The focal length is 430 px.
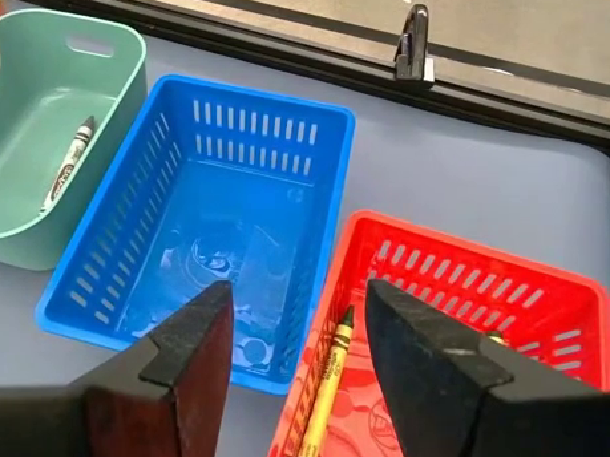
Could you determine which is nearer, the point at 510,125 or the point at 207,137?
the point at 207,137

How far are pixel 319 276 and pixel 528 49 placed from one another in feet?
6.29

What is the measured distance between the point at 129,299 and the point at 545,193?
0.27 meters

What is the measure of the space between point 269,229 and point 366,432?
11.9 centimetres

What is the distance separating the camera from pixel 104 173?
22.1 centimetres

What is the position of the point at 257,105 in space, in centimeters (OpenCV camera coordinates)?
(-2.7, -6.9, 24.0)

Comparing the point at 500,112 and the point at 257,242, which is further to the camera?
the point at 500,112

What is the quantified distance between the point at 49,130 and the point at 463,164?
0.917ft

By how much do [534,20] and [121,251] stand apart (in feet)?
6.89

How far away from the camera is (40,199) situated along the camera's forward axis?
9.90 inches

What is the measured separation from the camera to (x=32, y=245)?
194 mm

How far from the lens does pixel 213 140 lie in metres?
0.26

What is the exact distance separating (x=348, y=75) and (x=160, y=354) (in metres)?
0.29

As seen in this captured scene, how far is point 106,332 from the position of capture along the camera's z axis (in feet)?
0.69

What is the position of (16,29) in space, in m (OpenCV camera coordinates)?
(-0.181, -0.125, 0.253)

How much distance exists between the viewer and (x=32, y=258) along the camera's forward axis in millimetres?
208

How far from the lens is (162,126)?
240mm

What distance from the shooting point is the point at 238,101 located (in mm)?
240

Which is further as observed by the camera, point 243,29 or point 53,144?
point 243,29

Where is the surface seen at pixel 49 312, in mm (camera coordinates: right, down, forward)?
(-106, 35, 169)

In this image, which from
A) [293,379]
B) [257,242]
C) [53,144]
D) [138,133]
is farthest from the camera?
[53,144]

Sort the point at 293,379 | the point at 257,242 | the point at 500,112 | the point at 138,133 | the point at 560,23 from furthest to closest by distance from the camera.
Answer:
1. the point at 560,23
2. the point at 500,112
3. the point at 257,242
4. the point at 138,133
5. the point at 293,379

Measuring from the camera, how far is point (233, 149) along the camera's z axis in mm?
266
